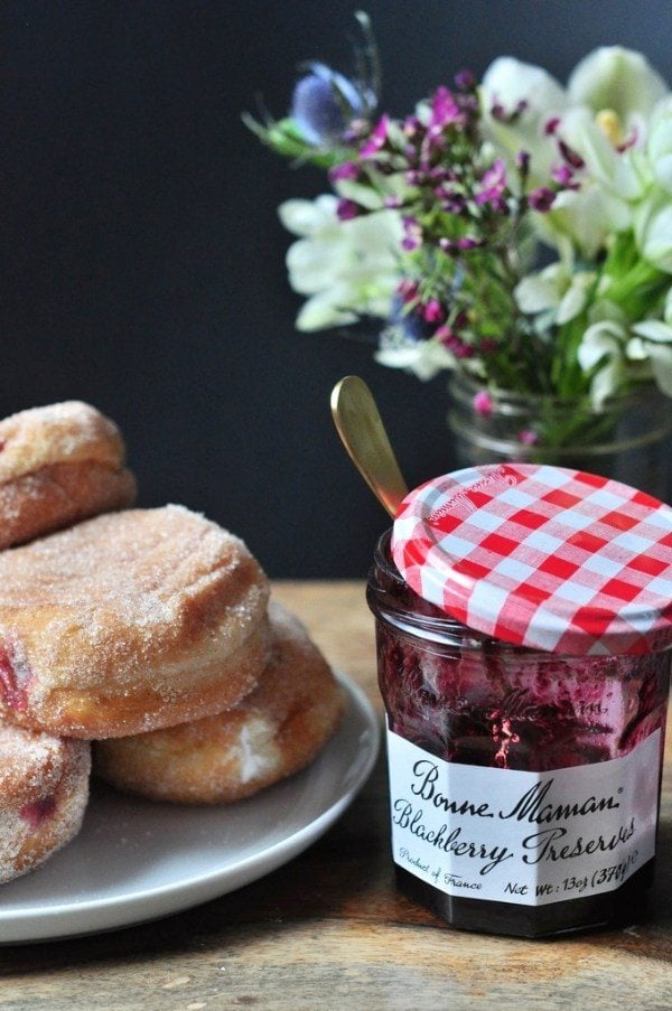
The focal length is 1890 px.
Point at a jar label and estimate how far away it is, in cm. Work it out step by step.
Location: (522, 824)
Opposite edges: (392, 824), (654, 824)
Apparent size = 654 − 392 = 262 px
Physical size ≈ 6.8 cm
Depth = focal length × physical size / apparent size = 1890 × 6.8 / 262 = 49.1 cm
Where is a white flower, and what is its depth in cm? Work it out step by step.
Location: (341, 262)
Opposite edges: (319, 196), (357, 318)
Apparent size = √((357 − 319)² + (318 − 196)²) = 128 px
Physical size ≈ 4.8 cm
Depth = focal length × physical size / apparent size = 1890 × 4.8 / 128 = 70.9 cm
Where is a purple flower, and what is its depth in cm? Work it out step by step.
Location: (325, 104)
Opposite edges: (322, 143), (328, 67)
Apparent size = √((328 − 322)² + (143 − 67)²) = 76 px
Physical size ≈ 2.7 cm
Depth = focal length × physical size / apparent size = 1890 × 2.7 / 76 = 67.1 cm
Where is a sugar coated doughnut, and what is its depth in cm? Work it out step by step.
Location: (238, 731)
Opposite edges: (130, 792), (334, 680)
Apparent size = √((334 − 130)² + (792 − 680)²) = 233 px
Physical size ≈ 6.7 cm
Depth = focal length × physical size / apparent size = 1890 × 6.7 / 233 = 54.3 cm
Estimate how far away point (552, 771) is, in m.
0.481
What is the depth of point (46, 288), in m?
0.795
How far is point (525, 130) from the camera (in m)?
0.652
